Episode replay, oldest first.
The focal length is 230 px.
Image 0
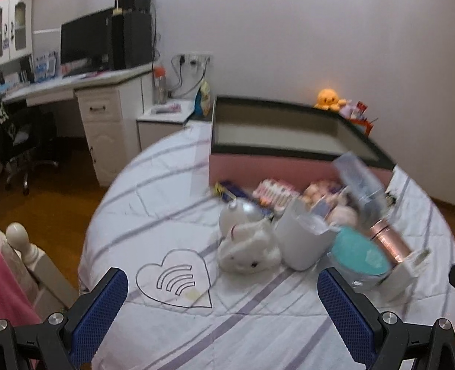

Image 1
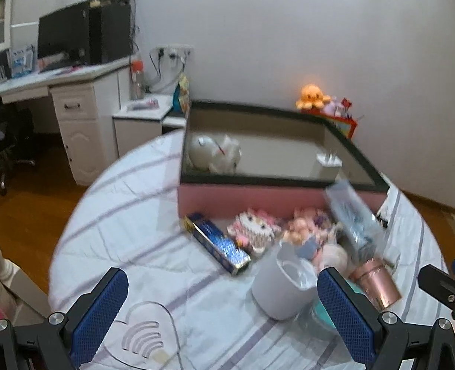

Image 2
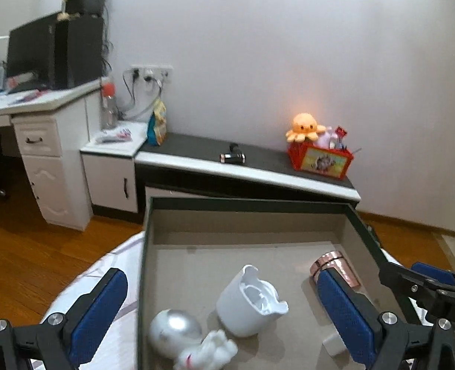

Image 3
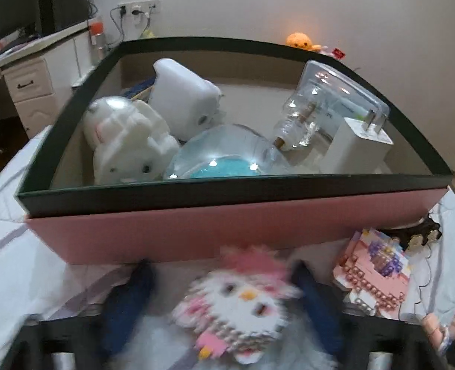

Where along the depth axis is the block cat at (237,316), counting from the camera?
7.7 cm.

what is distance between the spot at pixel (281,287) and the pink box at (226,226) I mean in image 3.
3.6 cm.

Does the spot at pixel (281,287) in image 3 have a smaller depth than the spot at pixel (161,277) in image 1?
Yes.

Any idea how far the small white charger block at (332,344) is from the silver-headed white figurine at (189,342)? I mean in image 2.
14.3 cm.

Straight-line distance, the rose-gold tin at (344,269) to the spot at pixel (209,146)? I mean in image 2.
108.1 cm.

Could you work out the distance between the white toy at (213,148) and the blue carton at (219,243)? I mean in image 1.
12.2 cm.

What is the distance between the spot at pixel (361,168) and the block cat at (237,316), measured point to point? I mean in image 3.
12.8 cm.

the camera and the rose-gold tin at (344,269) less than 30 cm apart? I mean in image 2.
Yes.

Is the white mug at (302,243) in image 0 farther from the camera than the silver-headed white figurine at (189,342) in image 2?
Yes.

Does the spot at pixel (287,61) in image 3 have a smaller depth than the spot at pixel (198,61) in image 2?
Yes.

